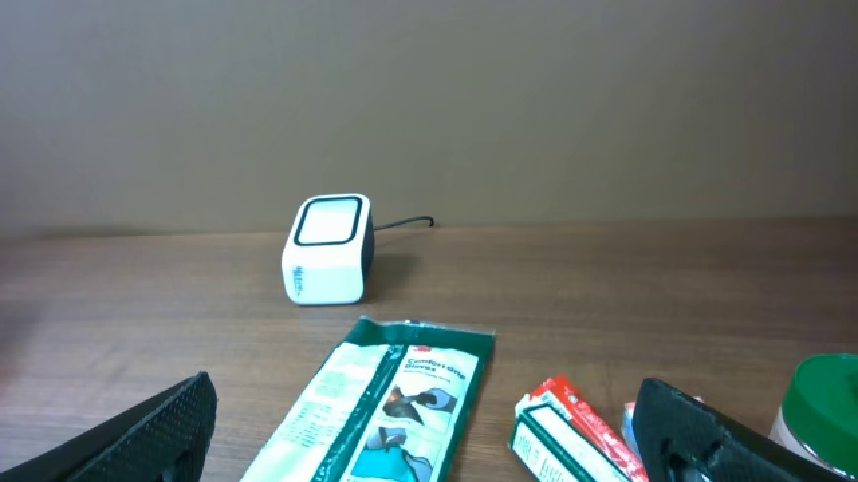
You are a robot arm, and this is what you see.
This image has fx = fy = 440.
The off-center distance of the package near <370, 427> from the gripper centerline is 0.039 meters left.
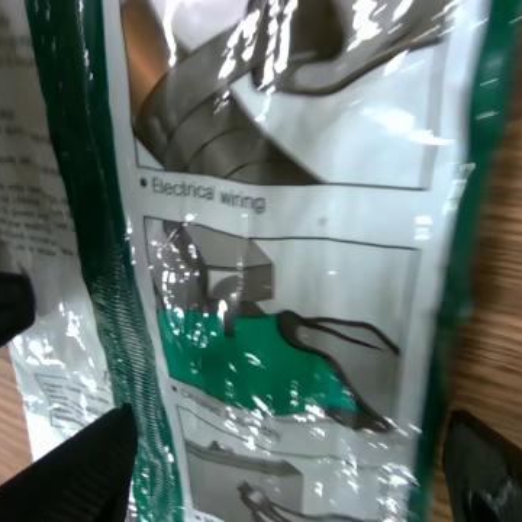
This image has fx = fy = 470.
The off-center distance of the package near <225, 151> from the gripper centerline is 0.011 meters left.
